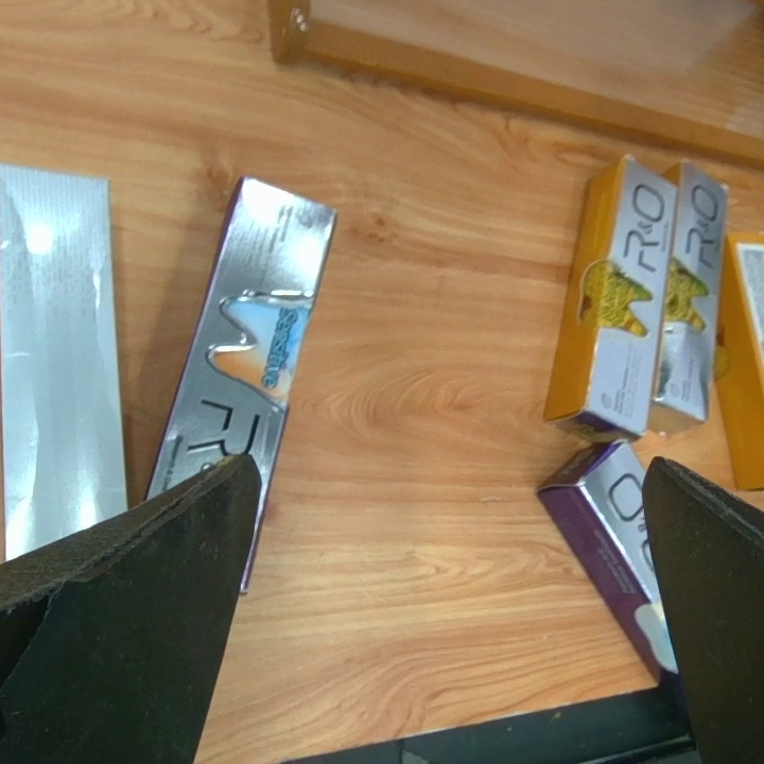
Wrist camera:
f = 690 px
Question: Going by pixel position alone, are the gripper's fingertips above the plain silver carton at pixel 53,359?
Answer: no

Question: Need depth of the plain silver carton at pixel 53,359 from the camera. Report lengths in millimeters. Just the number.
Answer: 253

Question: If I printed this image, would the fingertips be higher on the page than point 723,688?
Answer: yes

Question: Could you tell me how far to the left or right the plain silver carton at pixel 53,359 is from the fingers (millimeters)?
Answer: left 148

